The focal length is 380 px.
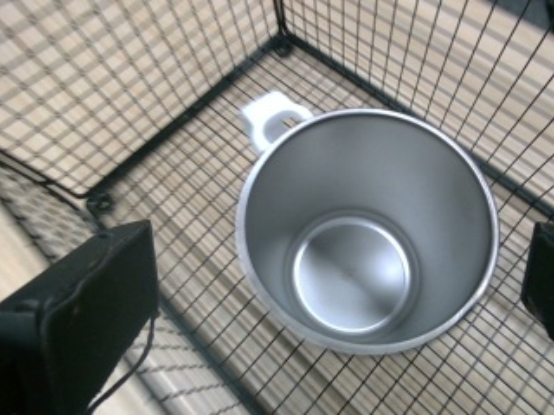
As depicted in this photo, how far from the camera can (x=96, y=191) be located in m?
0.260

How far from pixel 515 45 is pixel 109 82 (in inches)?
11.79

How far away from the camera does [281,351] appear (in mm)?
211

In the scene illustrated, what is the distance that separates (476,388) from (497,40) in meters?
0.234

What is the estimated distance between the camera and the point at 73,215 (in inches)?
9.68

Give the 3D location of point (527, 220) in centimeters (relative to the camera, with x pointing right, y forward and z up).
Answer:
(15.1, 21.4, -0.8)

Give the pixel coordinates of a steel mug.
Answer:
[367,229]

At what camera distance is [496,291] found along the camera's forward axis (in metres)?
0.202

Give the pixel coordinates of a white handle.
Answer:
(274, 118)

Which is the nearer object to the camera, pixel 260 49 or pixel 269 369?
pixel 269 369

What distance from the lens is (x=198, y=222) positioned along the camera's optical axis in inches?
9.69

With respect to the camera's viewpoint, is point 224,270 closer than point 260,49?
Yes

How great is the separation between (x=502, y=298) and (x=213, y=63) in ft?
0.826

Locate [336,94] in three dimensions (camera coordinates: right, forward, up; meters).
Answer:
(0.043, 0.265, 0.081)

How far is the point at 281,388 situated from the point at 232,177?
0.132 meters

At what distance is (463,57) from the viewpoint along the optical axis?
0.852 feet

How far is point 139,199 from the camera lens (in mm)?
257

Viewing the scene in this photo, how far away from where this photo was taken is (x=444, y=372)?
0.194 m

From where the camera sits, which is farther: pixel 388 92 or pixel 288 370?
pixel 388 92
